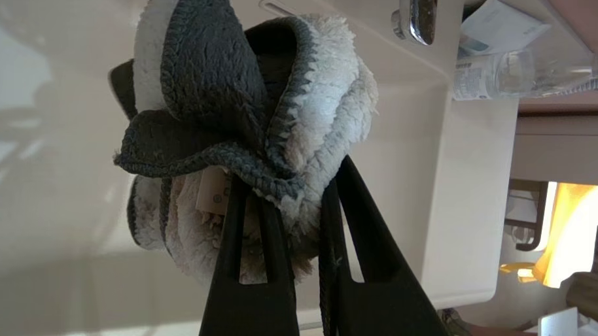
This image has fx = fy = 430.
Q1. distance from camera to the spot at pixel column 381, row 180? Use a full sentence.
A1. Seen from the camera, the spot at pixel column 381, row 180 lies at a depth of 634 millimetres.

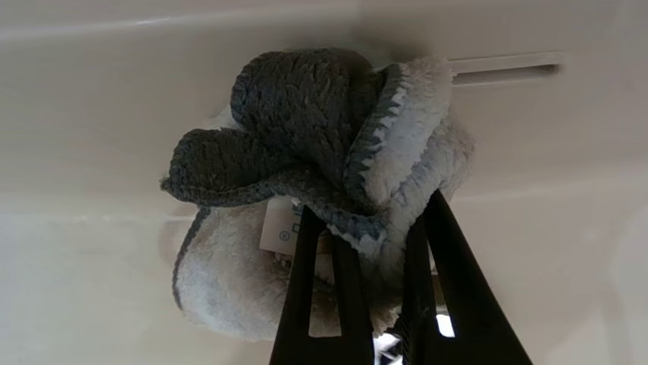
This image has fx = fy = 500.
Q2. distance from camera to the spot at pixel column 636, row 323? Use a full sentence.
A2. Seen from the camera, the spot at pixel column 636, row 323 lies at a depth of 236 millimetres.

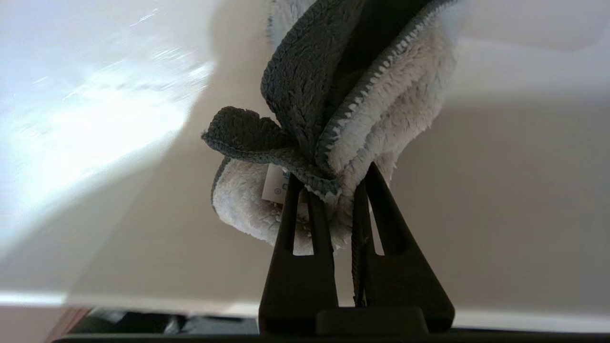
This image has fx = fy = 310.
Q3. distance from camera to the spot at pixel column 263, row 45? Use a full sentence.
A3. Seen from the camera, the spot at pixel column 263, row 45 lies at a depth of 180 millimetres.

